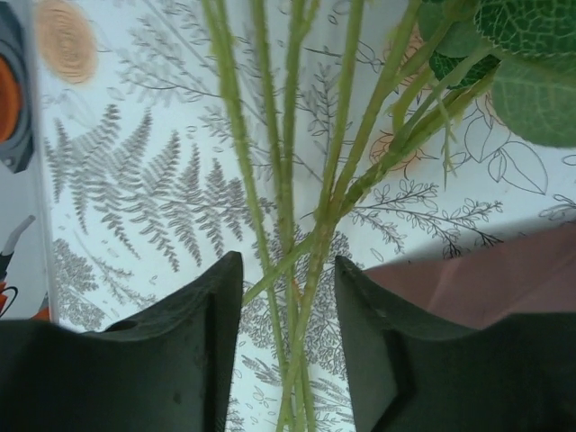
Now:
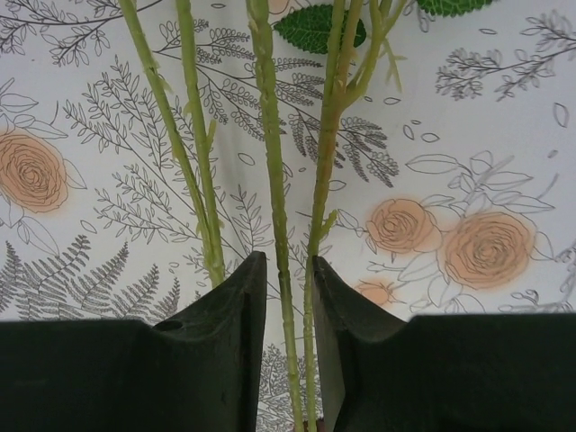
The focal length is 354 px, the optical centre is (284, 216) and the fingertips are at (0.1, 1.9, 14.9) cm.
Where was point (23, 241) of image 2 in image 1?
[67, 117]
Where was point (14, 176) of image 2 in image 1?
[55, 47]
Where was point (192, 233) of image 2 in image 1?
[204, 89]
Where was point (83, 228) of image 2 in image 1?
[112, 96]
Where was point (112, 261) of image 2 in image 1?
[139, 130]
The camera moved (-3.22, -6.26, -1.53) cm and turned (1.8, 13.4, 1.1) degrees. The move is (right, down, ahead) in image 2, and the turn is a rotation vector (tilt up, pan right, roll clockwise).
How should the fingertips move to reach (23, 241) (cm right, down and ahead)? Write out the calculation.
Match in image 1: (67, 117)
Lens distortion: small
With the camera's turn undone = (67, 117) rotated by (-1.8, -13.4, -1.1) degrees = (-68, 116)
Disparity in y = 116 - 241 = -125 px
Pixels from centre = 116 - 216 = -100 px
Depth = (focal length * move down - pixels from centre * move ahead) / disparity = (354 * (-6.26) - (-100) * (-1.53)) / (-125) = (-2216.04 - 153) / (-125) = -2369.04 / (-125) = 19.0 cm
Right of the camera: about -14.2 cm
Down from the camera: about 1.4 cm
Offset = (right, down, depth) - fingertips = (-14.2, 1.4, 19.0) - (0.1, 1.9, 14.9) = (-14.3, -0.5, 4.1) cm
Between the fingers? no
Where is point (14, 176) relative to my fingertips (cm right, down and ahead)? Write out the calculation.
Match in image 1: (55, 47)
Lens distortion: small
With the camera's turn undone = (55, 47) rotated by (-1.8, -13.4, -1.1) degrees = (-85, 32)
Disparity in y = 32 - 176 = -144 px
Pixels from centre = 32 - 216 = -184 px
Depth = (focal length * move down - pixels from centre * move ahead) / disparity = (354 * (-6.26) - (-184) * (-1.53)) / (-144) = (-2216.04 - 281.52) / (-144) = -2497.56 / (-144) = 17.3 cm
Right of the camera: about -13.4 cm
Down from the camera: about -2.0 cm
Offset = (right, down, depth) - fingertips = (-13.4, -2.0, 17.3) - (0.1, 1.9, 14.9) = (-13.5, -3.9, 2.4) cm
Between the fingers? no
